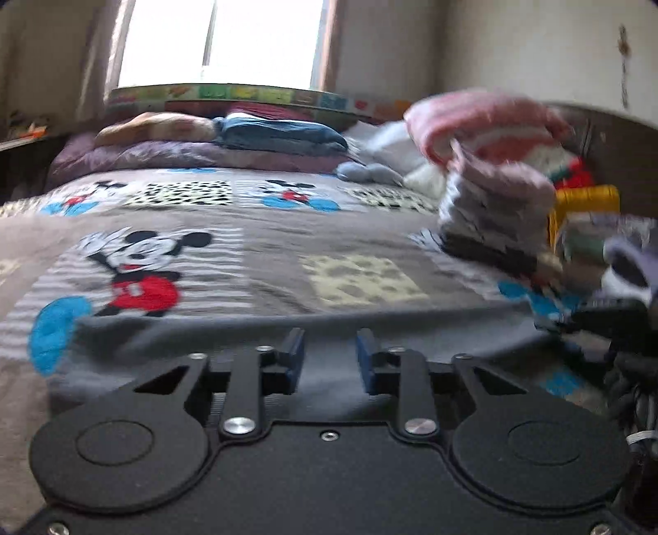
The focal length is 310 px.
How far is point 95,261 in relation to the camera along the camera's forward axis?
10.85 inches

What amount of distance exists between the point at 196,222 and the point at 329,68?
1.462 meters

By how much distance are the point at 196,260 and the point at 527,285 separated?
40.4cm

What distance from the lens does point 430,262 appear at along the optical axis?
36.7cm

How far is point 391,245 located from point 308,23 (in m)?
1.733

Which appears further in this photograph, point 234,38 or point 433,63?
point 433,63

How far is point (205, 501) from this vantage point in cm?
3.8

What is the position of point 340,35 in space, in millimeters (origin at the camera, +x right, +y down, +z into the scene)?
(58, -1286, 1364)

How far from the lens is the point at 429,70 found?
5.219ft

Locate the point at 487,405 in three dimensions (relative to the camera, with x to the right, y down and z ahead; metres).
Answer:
(0.038, 0.034, 0.062)

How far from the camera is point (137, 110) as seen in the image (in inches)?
40.53

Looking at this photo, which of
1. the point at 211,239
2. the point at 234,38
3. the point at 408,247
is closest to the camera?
the point at 211,239

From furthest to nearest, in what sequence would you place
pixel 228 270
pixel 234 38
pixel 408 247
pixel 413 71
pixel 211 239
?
pixel 413 71
pixel 234 38
pixel 408 247
pixel 211 239
pixel 228 270

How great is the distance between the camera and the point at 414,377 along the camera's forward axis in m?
0.082

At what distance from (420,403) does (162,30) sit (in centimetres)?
192.9

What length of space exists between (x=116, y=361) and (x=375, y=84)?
5.987 ft

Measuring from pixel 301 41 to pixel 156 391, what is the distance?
192.1cm

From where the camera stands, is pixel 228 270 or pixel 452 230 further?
pixel 452 230

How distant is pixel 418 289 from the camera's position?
1.009 feet

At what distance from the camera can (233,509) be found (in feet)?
0.122

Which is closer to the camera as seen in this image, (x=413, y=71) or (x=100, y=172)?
(x=100, y=172)

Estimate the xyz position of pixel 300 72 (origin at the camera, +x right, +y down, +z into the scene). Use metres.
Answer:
(-0.166, -1.082, 1.472)

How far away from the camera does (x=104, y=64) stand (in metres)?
0.971
